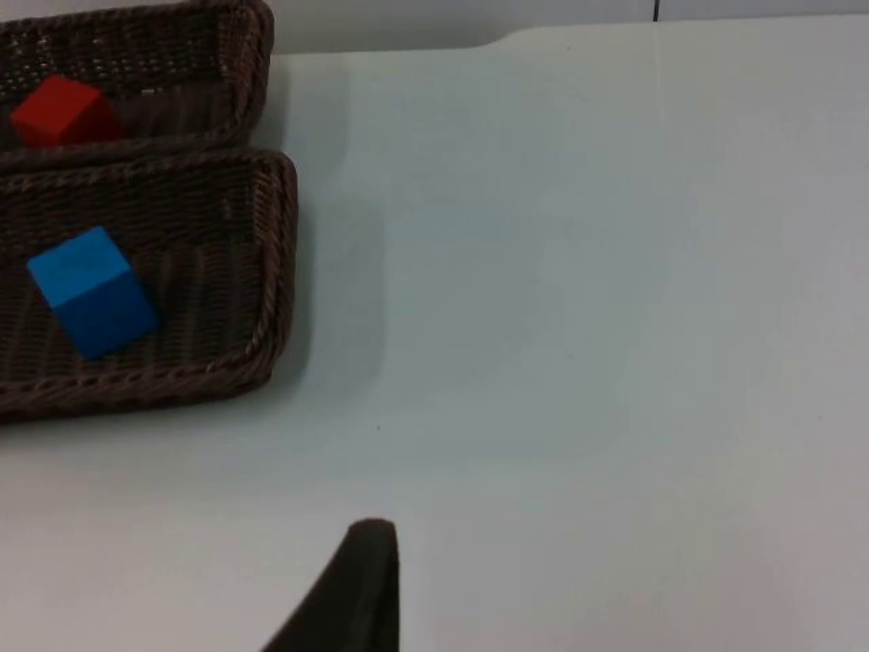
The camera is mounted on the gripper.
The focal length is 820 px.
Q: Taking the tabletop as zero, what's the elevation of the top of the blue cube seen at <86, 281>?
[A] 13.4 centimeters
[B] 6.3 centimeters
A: B
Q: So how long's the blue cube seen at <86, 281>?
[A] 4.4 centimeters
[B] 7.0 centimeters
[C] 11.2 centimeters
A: B
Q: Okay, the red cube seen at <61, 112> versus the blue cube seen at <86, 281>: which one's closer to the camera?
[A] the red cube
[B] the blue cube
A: B
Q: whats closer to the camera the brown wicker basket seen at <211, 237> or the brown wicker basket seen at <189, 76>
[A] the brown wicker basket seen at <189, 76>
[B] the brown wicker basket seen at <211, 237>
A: B
